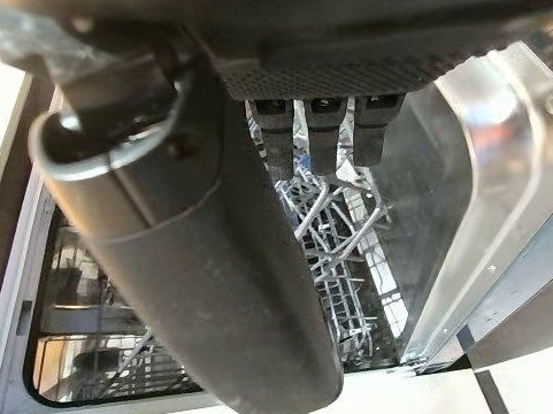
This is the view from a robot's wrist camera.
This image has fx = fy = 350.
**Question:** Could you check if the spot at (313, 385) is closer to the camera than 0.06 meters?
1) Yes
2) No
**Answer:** 2

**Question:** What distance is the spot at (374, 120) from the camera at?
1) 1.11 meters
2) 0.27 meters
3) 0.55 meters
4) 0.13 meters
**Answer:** 4

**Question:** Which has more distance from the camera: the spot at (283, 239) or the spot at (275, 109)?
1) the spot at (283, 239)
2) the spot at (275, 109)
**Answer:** 2

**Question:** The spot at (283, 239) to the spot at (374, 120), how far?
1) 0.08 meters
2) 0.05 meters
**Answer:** 1

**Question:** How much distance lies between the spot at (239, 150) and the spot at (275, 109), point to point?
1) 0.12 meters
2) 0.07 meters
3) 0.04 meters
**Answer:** 2

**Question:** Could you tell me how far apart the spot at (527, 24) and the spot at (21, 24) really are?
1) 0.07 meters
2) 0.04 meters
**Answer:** 1

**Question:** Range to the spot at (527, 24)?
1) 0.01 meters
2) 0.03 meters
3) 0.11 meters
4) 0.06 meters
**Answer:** 4

